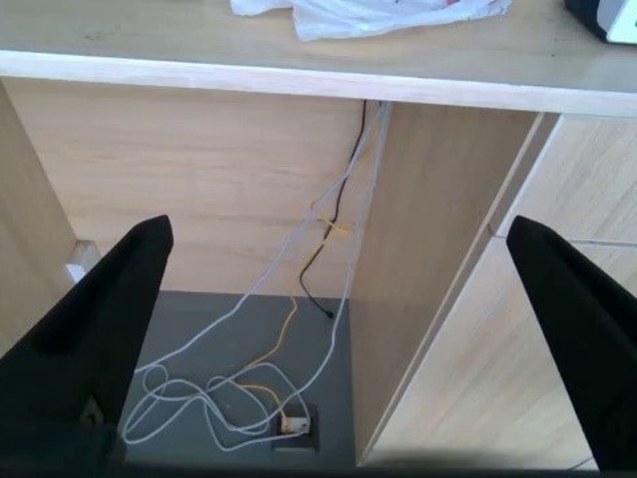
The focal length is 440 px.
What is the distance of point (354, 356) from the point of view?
112.4 centimetres

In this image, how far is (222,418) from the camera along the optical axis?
1.07 m

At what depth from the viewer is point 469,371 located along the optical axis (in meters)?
0.60

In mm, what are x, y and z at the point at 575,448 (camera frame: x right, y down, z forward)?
(494, 403, 849)

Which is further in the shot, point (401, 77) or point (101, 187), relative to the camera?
point (101, 187)

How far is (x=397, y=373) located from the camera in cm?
67.7

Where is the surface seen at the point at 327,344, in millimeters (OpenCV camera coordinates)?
(22, 292, 1214)

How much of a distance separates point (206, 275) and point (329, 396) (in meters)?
0.48

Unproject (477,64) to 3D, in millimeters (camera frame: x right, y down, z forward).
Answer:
(107, -117, 301)

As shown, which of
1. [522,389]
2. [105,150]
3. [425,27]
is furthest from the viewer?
[105,150]

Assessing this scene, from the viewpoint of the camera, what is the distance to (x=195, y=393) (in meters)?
1.11

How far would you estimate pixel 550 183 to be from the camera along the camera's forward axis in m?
0.35

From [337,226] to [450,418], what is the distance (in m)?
0.52

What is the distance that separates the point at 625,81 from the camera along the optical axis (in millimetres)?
302

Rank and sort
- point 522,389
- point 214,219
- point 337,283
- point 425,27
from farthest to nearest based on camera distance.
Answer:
point 337,283
point 214,219
point 522,389
point 425,27

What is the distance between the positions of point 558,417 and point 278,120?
742 millimetres

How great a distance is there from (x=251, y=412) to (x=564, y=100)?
3.319 feet

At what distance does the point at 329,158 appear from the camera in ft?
3.18

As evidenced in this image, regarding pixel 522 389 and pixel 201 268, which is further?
pixel 201 268

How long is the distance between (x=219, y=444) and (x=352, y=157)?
74.1cm

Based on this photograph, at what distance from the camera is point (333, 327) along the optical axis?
1.25 metres

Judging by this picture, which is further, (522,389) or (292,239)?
(292,239)

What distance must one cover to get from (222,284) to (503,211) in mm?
1035
